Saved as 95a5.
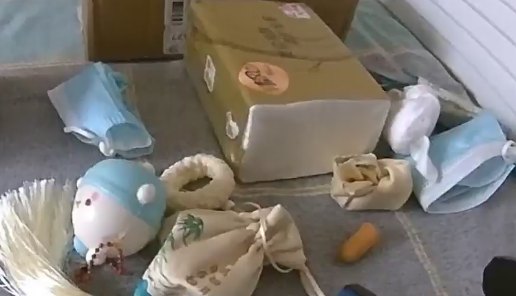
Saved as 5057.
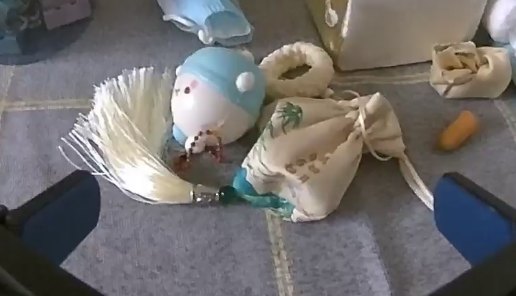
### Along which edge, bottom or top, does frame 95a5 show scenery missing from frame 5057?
top

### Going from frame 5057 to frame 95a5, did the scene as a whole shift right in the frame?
no

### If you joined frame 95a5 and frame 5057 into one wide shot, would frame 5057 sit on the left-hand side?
yes

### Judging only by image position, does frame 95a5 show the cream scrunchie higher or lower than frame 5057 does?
lower

